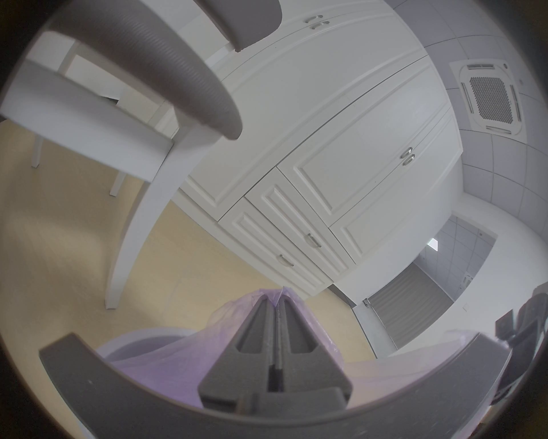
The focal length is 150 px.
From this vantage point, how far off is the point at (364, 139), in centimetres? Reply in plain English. In camera coordinates, the point at (364, 139) has a depth of 55.1 centimetres.
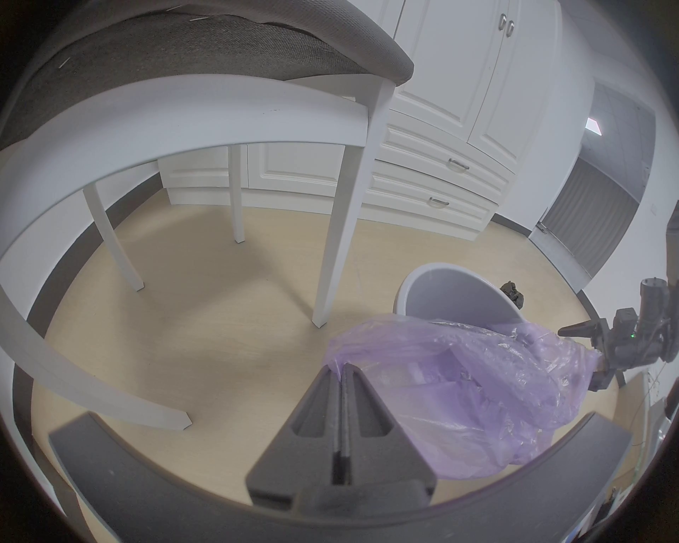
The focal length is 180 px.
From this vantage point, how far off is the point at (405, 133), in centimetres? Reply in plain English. In camera coordinates, the point at (405, 133) has a depth of 52.2 centimetres.
